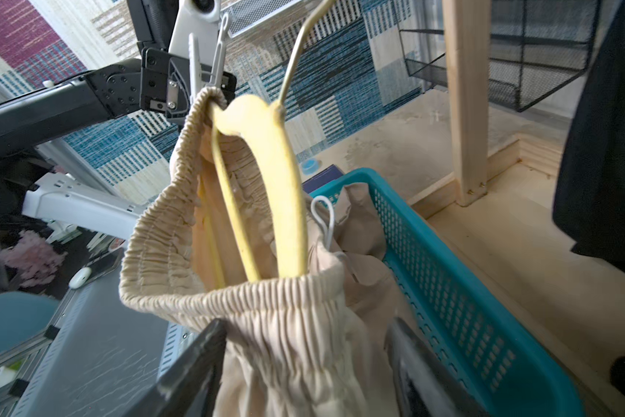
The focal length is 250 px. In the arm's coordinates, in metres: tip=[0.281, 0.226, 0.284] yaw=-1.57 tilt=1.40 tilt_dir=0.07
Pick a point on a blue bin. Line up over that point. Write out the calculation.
Blue bin: at (480, 341)
Going straight down, the gripper lands at: (308, 336)
Gap right in the image ≈ 0.098 m
Gap up in the image ≈ 0.069 m, ignoring height (the point only appears below the landing spot because of the viewpoint)
Image right, in the arm's axes = (cos(yaw), sin(yaw)) = (cos(-1.57), sin(-1.57)) = (0.001, -1.000)
Image up, in the arm's axes = (-sin(yaw), cos(yaw)) = (1.000, 0.001)
Move = gap right · image right + gap up · image up = 0.098 · (0.001, -1.000) + 0.069 · (1.000, 0.001) = (0.069, -0.098) m
Goal = tip + move = (0.281, 0.226) + (0.069, -0.098) = (0.350, 0.128) m
Distance to move = √(0.069² + (-0.098)²) = 0.120 m
Lined up before moving (within 0.02 m)? 0.120 ≥ 0.02, so no
